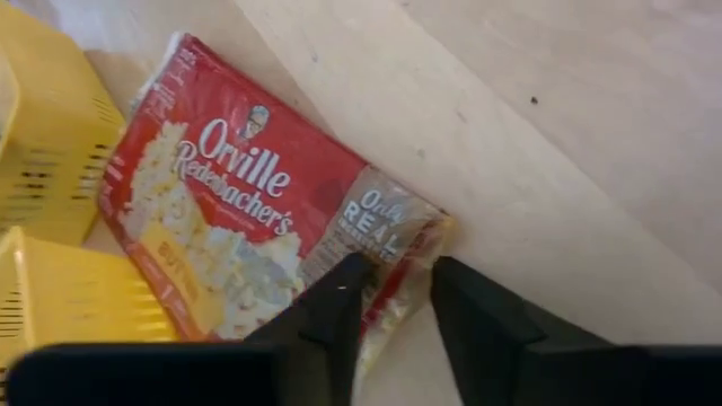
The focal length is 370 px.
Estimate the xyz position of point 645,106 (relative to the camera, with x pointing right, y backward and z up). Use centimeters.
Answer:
(5.5, -7.0, 1.9)

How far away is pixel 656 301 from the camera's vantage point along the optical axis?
68 millimetres

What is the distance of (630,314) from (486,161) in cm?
4.1

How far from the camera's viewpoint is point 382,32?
9.5 cm

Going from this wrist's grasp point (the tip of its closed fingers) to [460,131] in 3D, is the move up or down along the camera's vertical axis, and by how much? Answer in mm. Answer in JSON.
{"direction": "up", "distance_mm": 36}

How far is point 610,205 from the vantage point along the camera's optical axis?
72 mm

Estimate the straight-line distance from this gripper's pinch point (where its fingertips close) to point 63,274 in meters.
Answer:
0.14

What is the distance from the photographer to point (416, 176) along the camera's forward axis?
89mm

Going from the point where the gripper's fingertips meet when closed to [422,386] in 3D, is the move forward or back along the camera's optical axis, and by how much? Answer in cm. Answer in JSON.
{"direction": "back", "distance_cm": 2.0}

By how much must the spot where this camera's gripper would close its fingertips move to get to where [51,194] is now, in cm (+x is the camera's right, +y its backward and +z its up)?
(-15.9, -6.2, 2.4)

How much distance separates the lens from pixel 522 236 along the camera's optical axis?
0.08m

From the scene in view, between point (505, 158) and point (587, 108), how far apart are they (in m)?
0.02

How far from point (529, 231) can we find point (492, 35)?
0.04 m

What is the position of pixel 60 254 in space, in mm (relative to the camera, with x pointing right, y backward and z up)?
(-127, -151, -21)

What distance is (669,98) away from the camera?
2.70 inches

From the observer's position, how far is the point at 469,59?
8.5cm

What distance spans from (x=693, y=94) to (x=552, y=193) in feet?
0.10

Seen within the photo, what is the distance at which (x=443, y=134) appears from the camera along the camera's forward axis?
0.09m

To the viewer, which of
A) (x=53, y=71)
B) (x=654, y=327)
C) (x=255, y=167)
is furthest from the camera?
(x=53, y=71)

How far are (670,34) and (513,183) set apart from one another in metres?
0.04

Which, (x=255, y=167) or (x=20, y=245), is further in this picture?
(x=20, y=245)

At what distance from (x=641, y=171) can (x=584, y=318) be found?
0.103 feet

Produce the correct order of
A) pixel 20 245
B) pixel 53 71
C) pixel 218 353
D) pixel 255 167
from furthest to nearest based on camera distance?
pixel 53 71 → pixel 20 245 → pixel 255 167 → pixel 218 353

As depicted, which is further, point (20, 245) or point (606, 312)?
point (20, 245)

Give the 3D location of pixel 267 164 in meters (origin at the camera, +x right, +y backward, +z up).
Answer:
(-0.027, -0.105, 0.012)

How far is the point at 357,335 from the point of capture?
0.271 ft

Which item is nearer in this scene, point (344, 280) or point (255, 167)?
point (344, 280)
